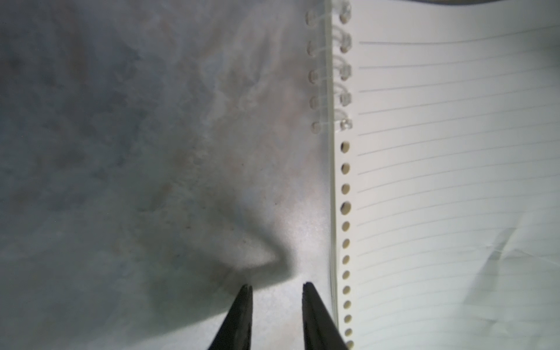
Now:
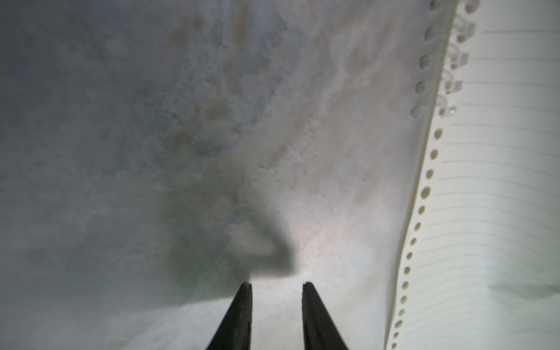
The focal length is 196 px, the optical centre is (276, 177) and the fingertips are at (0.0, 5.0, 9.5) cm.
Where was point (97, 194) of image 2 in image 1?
out of view
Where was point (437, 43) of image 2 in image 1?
[322, 55]
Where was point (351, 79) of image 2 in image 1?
[234, 102]
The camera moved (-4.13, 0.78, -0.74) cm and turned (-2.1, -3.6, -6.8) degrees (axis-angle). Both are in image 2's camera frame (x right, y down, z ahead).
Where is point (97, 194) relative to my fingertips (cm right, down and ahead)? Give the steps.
In image 1: out of view, so can't triangulate
Depth ≈ 7.5 cm
Right of the camera = (x - centre x) * depth / focal length = (97 - 276) * 7.5 / 196 = -6.8 cm
Down from the camera = (y - centre y) * depth / focal length = (194 - 177) * 7.5 / 196 = 0.7 cm
From the fingertips = (right, down, depth) - fingertips = (-6.8, 0.7, 7.5) - (0.0, 5.0, 9.5) = (-6.8, -4.3, -2.0) cm
Would closing now pinch that exact spot? no
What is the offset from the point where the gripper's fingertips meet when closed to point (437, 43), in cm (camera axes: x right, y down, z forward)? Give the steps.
In image 1: (322, 55)
Lens distortion: small
Without the rotation = (322, 55) rotated by (2.1, 3.6, 6.8) degrees = (352, 50)
Shift in x = 352 - 437 = -85 px
Pixels from centre = 352 - 276 = 76 px
Depth = (focal length * move right - pixels from centre * move ahead) / shift = (196 * (-4.13) - 76 * (-0.74)) / (-85) = (-809.48 - (-56.24)) / (-85) = -753.24 / (-85) = 8.9 cm
Right of the camera ≈ 7.3 cm
Down from the camera ≈ -5.7 cm
From the fingertips = (right, down, depth) - fingertips = (7.3, -5.7, 8.9) - (0.0, 5.0, 9.5) = (7.3, -10.7, -0.6) cm
Would closing now pinch that exact spot? no
